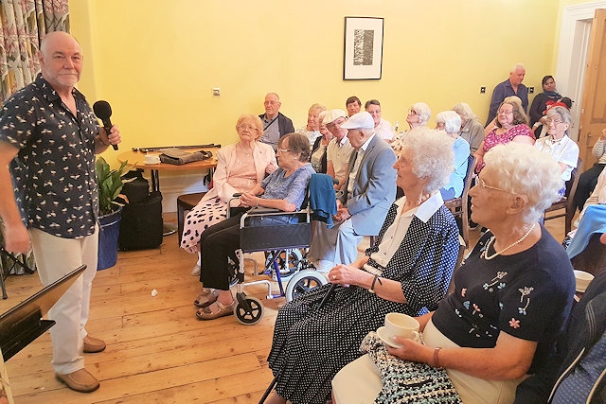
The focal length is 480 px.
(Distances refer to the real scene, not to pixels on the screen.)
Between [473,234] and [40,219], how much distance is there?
395 cm

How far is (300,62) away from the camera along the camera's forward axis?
5.54 m

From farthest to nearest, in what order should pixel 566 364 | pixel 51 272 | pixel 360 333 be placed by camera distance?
pixel 51 272, pixel 360 333, pixel 566 364

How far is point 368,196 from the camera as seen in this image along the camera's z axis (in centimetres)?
317

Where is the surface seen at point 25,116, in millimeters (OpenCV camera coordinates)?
(-1118, -343, 1933)

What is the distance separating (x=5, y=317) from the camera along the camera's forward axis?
107cm

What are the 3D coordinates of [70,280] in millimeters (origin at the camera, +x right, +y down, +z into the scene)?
(-611, 207, 1263)

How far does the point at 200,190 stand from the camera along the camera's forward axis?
219 inches

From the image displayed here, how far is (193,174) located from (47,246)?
3355mm

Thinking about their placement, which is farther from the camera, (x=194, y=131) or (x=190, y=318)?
(x=194, y=131)

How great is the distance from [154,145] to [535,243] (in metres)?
4.53

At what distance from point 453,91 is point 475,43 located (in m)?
0.68

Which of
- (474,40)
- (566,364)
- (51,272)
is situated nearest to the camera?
(566,364)

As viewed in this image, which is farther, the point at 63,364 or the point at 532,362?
the point at 63,364

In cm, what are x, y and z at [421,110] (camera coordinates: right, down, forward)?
(120, -93, 485)

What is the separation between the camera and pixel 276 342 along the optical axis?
193cm

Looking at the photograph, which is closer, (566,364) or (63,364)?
(566,364)

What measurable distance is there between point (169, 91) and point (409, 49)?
9.81 feet

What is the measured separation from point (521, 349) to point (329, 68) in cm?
484

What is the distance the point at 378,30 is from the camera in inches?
228

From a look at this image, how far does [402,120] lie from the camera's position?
619cm

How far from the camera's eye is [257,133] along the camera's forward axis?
3518 millimetres

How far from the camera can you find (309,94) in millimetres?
5668
